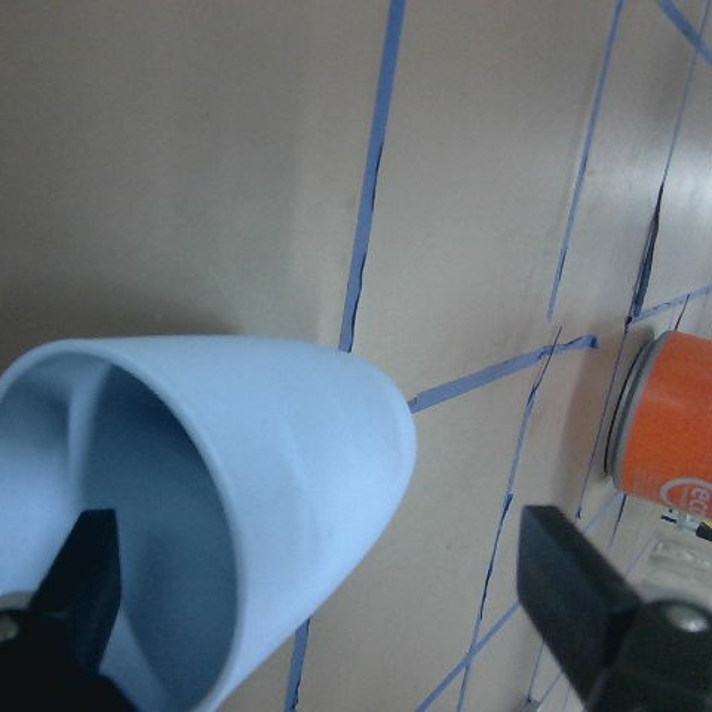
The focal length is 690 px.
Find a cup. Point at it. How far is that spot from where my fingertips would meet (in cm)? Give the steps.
Where the fingertips would meet: at (318, 522), depth: about 15.9 cm
Cup: at (251, 460), depth: about 12.6 cm
Ahead = object depth - fingertip depth = 12.6 - 15.9 = -3.3 cm
Right of the fingertips: about -1.5 cm
Down from the fingertips: about -1.9 cm
Distance = sqrt(ahead^2 + right^2 + down^2) = sqrt((-3.3)^2 + (-1.5)^2 + (-1.9)^2) = 4.1 cm
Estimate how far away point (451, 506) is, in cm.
40.8
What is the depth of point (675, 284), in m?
0.757
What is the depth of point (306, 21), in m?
0.206
